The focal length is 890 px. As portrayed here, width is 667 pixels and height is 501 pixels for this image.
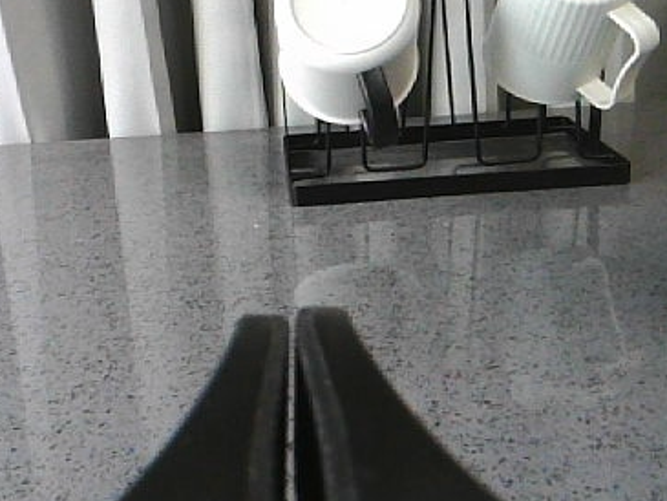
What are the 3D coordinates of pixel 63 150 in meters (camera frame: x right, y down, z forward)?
(-0.228, -0.083, 0.746)

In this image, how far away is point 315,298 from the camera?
0.466m

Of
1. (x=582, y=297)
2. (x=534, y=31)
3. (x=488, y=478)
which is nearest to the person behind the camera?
(x=488, y=478)

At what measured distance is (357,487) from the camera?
0.251ft

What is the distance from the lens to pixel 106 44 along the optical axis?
2.483ft

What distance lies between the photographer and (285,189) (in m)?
0.630

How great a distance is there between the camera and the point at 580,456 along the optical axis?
338mm

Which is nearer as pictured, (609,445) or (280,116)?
(609,445)

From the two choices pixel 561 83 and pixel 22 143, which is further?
pixel 22 143

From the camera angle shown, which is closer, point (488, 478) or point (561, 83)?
point (488, 478)

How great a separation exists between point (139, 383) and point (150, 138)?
41.5 cm

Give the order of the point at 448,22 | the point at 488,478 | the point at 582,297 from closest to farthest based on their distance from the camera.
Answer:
the point at 488,478
the point at 582,297
the point at 448,22

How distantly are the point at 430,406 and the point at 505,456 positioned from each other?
0.133ft

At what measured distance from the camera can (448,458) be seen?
0.266 ft

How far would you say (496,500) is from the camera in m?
0.075

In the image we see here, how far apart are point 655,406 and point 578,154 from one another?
0.312m

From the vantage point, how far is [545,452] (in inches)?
13.41

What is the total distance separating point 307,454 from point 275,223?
0.475 metres

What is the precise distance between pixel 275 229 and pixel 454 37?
0.816ft

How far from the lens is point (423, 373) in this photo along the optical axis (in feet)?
1.292

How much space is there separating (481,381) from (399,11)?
0.231 meters

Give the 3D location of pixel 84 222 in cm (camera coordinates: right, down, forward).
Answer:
(-16.3, -1.9, 58.7)

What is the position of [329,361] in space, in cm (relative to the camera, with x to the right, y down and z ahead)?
(0.0, 1.2, 9.9)
